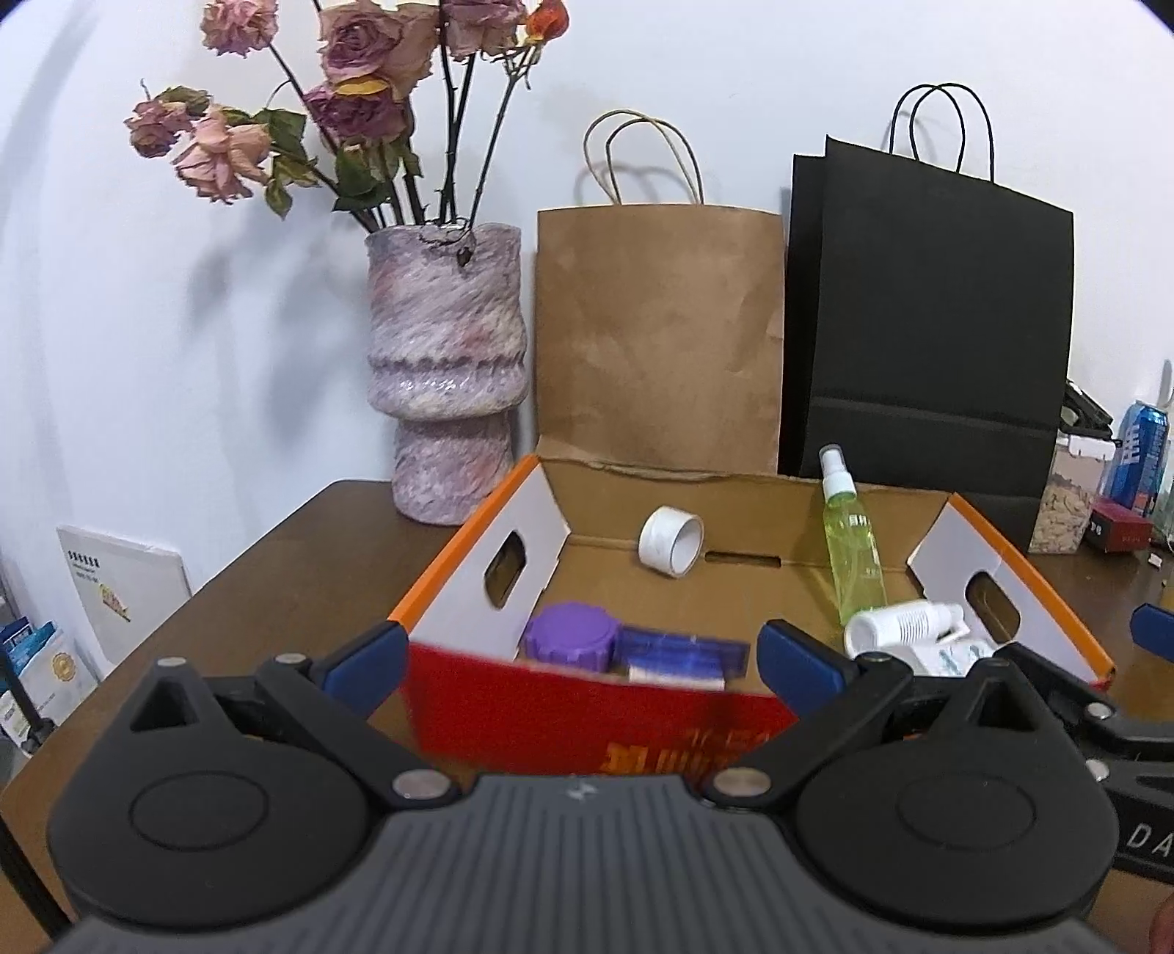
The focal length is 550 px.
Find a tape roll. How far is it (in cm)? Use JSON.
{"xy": [670, 538], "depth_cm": 35.7}
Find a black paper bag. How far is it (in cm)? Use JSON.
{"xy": [927, 332], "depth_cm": 34.7}
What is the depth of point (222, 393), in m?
0.555
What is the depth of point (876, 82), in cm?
35.6
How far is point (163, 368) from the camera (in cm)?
55.1
